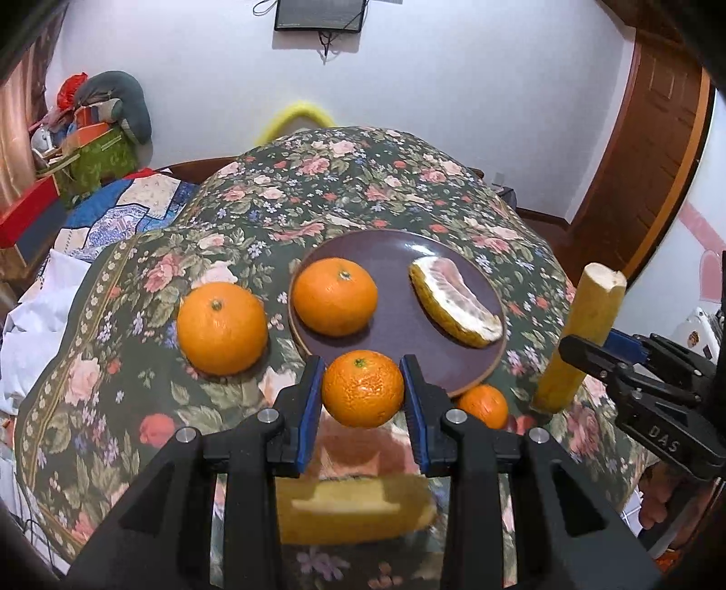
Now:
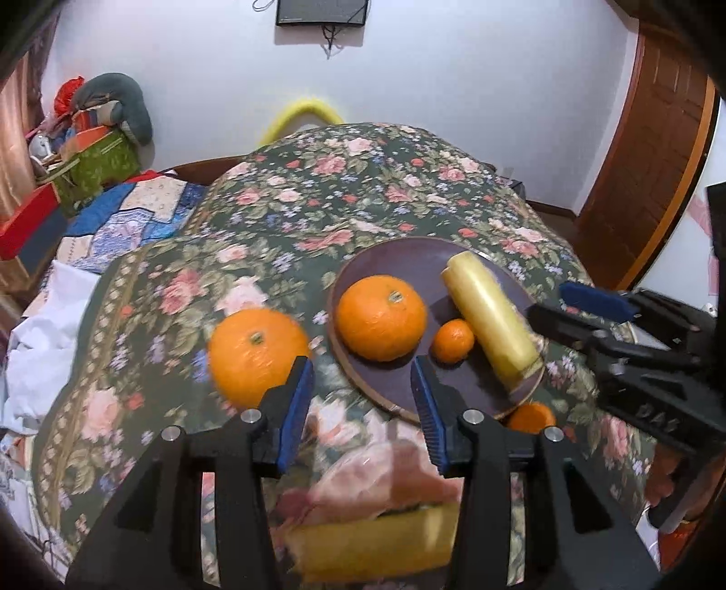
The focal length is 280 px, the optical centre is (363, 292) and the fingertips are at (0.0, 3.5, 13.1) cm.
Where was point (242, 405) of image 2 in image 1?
[202, 368]
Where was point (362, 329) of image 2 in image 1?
[313, 304]
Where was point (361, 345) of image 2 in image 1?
[313, 320]
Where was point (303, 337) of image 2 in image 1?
[262, 311]
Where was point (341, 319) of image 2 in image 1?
[296, 296]
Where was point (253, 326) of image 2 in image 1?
[215, 296]
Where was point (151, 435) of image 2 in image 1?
[123, 395]
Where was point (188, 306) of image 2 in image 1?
[167, 284]
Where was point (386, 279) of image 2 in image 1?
[340, 261]
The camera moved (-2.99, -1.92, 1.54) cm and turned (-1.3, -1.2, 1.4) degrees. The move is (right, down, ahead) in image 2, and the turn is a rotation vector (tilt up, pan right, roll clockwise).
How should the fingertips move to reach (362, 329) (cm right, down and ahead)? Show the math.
Match in image 1: (313, 304)
Lens distortion: small
Without the rotation = (313, 304) rotated by (1.3, 1.2, -1.4) degrees = (319, 299)
Disparity in x = 319 - 362 = -43 px
Pixels from centre = 319 - 363 = -44 px
Depth = (focal length · move right - pixels from centre · move ahead) / disparity = (280 · (-2.99) - (-44) · 1.54) / (-43) = (-837.2 - (-67.76)) / (-43) = -769.44 / (-43) = 17.9 cm
Right of the camera = (x - centre x) · depth / focal length = (362 - 363) · 17.9 / 280 = -0.1 cm
Down from the camera = (y - centre y) · depth / focal length = (329 - 292) · 17.9 / 280 = 2.4 cm
From the fingertips = (right, down, depth) - fingertips = (-0.1, 2.4, 17.9) - (0.0, 3.5, 13.1) = (-0.1, -1.1, 4.8) cm
Would the fingertips close on that exact spot? no
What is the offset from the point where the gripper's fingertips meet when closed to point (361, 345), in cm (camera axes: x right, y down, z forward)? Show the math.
Match in image 1: (313, 320)
Lens distortion: small
Without the rotation = (313, 320) rotated by (1.3, 1.2, -1.4) degrees = (320, 315)
Disparity in x = 320 - 361 = -41 px
Pixels from centre = 320 - 363 = -43 px
Depth = (focal length · move right - pixels from centre · move ahead) / disparity = (280 · (-2.99) - (-43) · 1.54) / (-41) = (-837.2 - (-66.22)) / (-41) = -770.98 / (-41) = 18.8 cm
Right of the camera = (x - centre x) · depth / focal length = (361 - 363) · 18.8 / 280 = -0.1 cm
Down from the camera = (y - centre y) · depth / focal length = (345 - 292) · 18.8 / 280 = 3.6 cm
From the fingertips = (right, down, depth) - fingertips = (-0.1, 3.6, 18.8) - (0.0, 3.5, 13.1) = (-0.1, 0.1, 5.7) cm
Would the fingertips close on that exact spot? no
